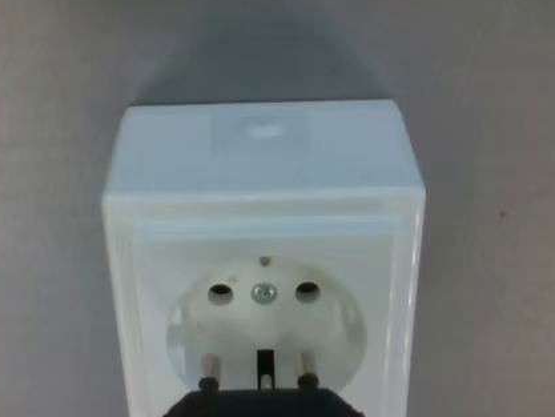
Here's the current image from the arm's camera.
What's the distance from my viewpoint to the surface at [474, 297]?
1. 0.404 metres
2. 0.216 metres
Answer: 2
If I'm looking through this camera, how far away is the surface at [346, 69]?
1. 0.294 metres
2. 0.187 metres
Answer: 2
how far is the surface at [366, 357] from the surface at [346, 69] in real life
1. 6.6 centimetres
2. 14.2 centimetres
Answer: 1
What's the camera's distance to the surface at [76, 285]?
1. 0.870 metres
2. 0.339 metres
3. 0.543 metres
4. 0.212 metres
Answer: 4
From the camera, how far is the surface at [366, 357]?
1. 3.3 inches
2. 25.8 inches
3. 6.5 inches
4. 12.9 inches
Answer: 3
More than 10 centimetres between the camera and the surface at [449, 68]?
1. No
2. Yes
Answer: 2
